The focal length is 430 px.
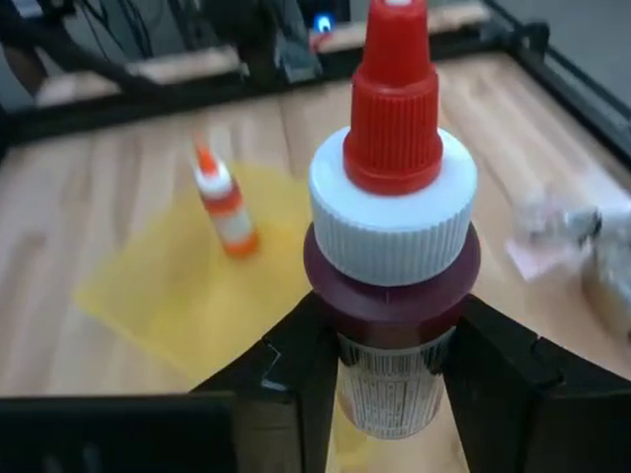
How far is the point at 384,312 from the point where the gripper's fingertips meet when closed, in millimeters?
38

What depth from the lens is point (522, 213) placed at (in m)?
0.333

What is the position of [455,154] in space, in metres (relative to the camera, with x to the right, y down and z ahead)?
(0.022, -0.013, 0.066)

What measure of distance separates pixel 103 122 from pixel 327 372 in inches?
25.37

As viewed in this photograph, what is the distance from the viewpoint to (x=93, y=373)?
1.212ft

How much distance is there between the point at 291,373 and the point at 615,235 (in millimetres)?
353

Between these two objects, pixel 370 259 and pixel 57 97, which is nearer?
pixel 370 259

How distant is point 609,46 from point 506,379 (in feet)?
9.283

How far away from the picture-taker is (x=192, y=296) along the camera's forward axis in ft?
1.337

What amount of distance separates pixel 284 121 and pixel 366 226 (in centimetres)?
54.4

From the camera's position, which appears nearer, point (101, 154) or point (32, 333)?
point (32, 333)

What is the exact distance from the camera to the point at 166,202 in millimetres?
501

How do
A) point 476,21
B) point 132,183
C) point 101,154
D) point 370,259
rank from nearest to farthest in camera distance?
1. point 370,259
2. point 132,183
3. point 101,154
4. point 476,21

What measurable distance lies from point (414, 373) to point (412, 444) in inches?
9.46

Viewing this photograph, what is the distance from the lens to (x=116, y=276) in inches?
14.67

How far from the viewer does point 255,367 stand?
0.217 ft

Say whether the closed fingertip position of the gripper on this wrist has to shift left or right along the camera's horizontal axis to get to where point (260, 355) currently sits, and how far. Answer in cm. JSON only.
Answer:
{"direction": "left", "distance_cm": 2.9}

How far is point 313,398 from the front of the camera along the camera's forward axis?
0.226 feet

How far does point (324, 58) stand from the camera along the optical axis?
2.079 ft

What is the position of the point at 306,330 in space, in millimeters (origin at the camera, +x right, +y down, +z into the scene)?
(-1, 17, 79)

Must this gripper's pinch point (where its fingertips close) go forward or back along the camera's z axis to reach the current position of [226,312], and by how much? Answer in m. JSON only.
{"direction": "forward", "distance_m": 0.282}

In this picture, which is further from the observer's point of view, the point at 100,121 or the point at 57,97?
the point at 57,97

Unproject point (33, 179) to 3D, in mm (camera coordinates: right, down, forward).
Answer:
(-354, -72, 569)

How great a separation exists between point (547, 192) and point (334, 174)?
43.3 cm

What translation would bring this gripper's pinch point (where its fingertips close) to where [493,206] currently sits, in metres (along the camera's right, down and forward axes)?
(0.163, -0.048, 0.317)

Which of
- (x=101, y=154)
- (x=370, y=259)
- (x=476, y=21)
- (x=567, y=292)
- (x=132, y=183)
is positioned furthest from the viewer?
(x=476, y=21)

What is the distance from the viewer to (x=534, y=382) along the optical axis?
61 mm
